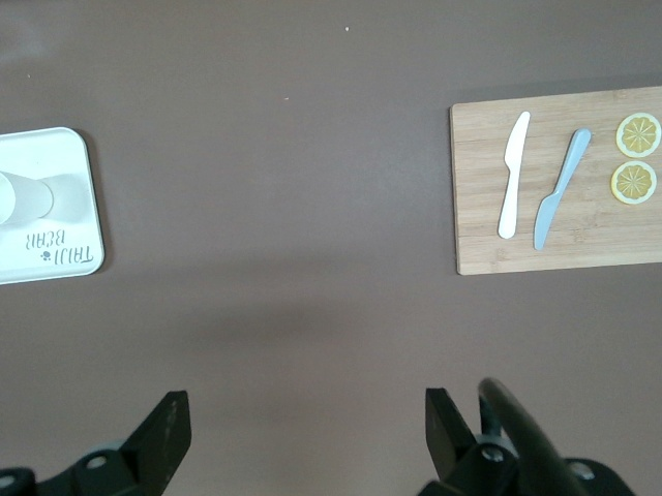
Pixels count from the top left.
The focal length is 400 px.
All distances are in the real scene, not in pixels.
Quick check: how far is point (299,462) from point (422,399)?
9 inches

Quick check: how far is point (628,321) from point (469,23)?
19 inches

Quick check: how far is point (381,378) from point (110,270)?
18 inches

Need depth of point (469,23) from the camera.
22 inches

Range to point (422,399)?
24 inches

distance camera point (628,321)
23 inches

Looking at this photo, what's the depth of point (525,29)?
21 inches

